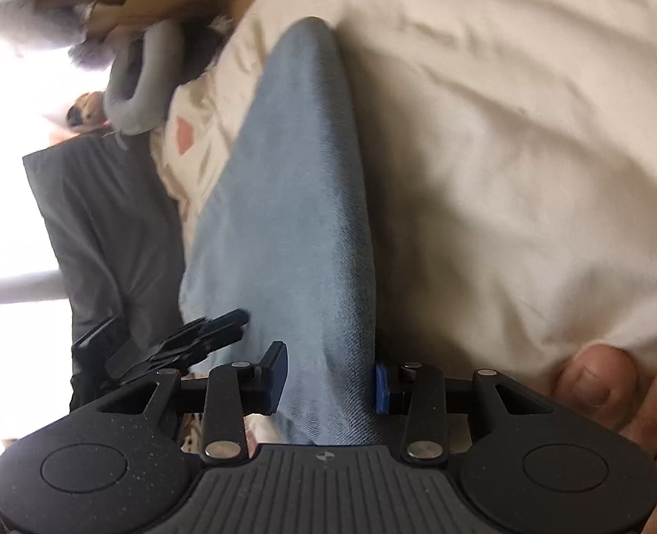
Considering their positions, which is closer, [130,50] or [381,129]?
[381,129]

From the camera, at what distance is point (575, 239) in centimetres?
8.6

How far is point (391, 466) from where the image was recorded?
0.05 metres

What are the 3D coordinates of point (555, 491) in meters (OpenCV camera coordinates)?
(0.038, 0.037, 0.037)

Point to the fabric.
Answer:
[293, 215]

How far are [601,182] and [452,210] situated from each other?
66 millimetres

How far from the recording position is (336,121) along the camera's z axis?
14.9cm

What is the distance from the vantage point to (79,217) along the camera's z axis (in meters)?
0.70

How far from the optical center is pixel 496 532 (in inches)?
1.28

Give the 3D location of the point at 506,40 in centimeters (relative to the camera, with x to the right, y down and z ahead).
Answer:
(6.9, -8.7, 9.5)

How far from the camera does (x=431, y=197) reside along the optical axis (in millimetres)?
144

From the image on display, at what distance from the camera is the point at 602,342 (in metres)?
0.08

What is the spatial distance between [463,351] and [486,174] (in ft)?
0.24

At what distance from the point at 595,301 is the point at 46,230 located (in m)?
1.09

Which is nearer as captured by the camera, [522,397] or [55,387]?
[522,397]

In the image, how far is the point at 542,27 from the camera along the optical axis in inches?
3.07

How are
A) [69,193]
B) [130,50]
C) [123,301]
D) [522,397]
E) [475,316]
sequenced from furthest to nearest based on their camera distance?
[123,301], [69,193], [130,50], [475,316], [522,397]

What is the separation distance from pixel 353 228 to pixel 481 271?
2.10 inches
